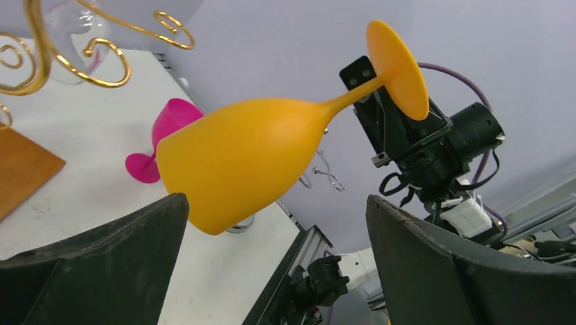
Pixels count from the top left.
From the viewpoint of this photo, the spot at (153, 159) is 605 millimetres away.
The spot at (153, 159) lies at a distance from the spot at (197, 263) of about 225 millimetres.
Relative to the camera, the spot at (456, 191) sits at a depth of 386 millimetres.
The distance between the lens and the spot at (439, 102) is 802 millimetres.
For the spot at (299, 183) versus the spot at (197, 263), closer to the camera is the spot at (197, 263).
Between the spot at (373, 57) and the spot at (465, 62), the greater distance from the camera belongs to the spot at (465, 62).
